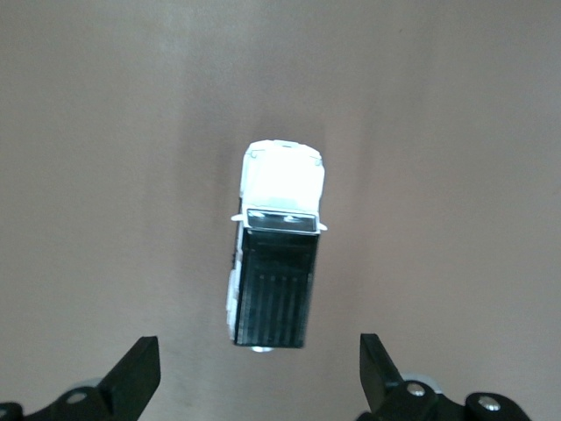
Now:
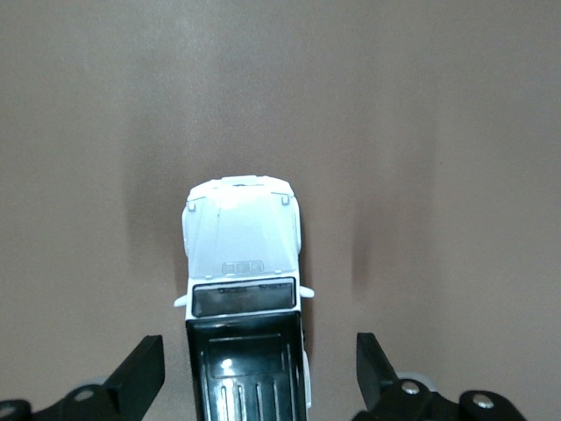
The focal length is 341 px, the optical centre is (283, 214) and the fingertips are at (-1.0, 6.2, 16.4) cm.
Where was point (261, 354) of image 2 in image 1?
[289, 257]
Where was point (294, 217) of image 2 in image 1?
[322, 175]
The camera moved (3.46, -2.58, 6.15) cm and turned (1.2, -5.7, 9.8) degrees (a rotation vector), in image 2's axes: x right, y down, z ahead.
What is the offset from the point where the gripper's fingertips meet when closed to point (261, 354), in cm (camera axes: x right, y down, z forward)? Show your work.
Match in image 1: (289, 257)
Lens distortion: small
Without the rotation = (289, 257) rotated by (-1.2, 5.7, -9.8) degrees = (331, 260)
Shift in y = 260 - 354 = -94 px
Pixels from centre = 260 - 214 = 46 px
Depth = (focal length · move down - pixels from centre · move ahead) / shift = (341 · (-2.58) - 46 · 6.15) / (-94) = (-879.78 - 282.9) / (-94) = -1162.68 / (-94) = 12.4 cm
Right of the camera = (x - centre x) · depth / focal length = (261 - 283) · 12.4 / 341 = -0.8 cm
Down from the camera = (y - centre y) · depth / focal length = (354 - 214) · 12.4 / 341 = 5.1 cm
Offset = (right, down, depth) - fingertips = (-0.8, 5.1, 12.4) - (-1.0, 6.2, 16.4) = (0.2, -1.1, -4.0) cm
Between the fingers? maybe
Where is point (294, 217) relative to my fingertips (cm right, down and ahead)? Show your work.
Match in image 1: (322, 175)
Lens distortion: small
Without the rotation = (322, 175) rotated by (-1.2, 5.7, -9.8) degrees = (350, 173)
Shift in x = 350 - 294 = 56 px
Pixels from centre = 350 - 283 = 67 px
Depth = (focal length · move right - pixels from centre · move ahead) / shift = (341 · 3.46 - 67 · 6.15) / 56 = (1179.86 - 412.05) / 56 = 767.81 / 56 = 13.7 cm
Right of the camera = (x - centre x) · depth / focal length = (294 - 283) · 13.7 / 341 = 0.4 cm
Down from the camera = (y - centre y) · depth / focal length = (217 - 214) · 13.7 / 341 = 0.1 cm
Offset = (right, down, depth) - fingertips = (0.4, 0.1, 13.7) - (-1.0, 6.2, 16.4) = (1.4, -6.1, -2.7) cm
Between the fingers? no
